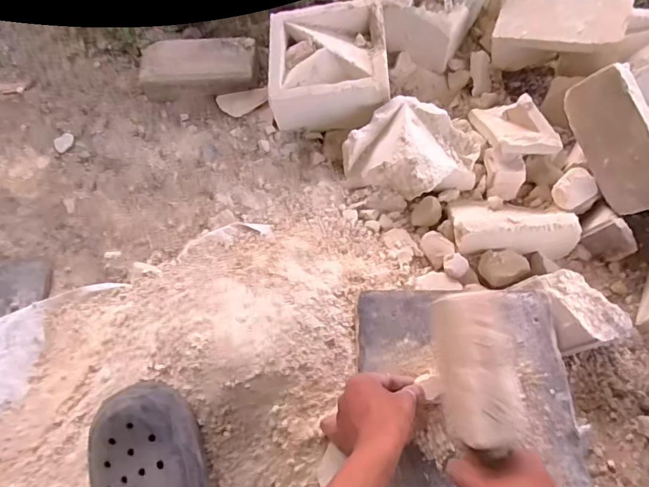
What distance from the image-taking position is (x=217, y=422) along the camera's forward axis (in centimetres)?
53.4

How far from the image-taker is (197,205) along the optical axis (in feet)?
2.563

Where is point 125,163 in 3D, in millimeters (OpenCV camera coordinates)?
(-350, -141, 835)

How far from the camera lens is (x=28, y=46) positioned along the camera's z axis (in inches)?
39.72

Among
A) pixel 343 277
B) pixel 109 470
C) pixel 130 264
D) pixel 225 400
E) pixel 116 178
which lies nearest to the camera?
pixel 109 470

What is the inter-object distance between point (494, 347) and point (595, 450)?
29.0 centimetres

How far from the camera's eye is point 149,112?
2.893ft

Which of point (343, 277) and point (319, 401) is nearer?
point (319, 401)

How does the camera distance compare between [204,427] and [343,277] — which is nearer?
[204,427]

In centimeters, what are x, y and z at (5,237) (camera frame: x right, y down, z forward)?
(-51.9, -0.9, 77.3)

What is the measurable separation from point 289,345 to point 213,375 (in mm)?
92

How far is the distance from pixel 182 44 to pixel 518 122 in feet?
1.977

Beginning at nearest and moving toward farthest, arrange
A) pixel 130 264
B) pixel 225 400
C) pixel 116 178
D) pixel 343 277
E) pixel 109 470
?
pixel 109 470, pixel 225 400, pixel 343 277, pixel 130 264, pixel 116 178

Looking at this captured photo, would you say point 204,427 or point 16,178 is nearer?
point 204,427

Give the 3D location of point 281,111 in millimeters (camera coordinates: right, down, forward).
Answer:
(-70, -219, 787)

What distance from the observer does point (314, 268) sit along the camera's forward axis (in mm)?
658

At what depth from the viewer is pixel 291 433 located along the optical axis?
528 mm

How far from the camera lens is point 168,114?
0.879m

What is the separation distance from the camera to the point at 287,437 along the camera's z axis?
0.528m

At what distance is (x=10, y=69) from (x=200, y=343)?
2.662 feet

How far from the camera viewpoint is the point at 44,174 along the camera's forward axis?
84.1 cm

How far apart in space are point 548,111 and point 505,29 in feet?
0.523

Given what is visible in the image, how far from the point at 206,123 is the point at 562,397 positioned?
2.311 ft
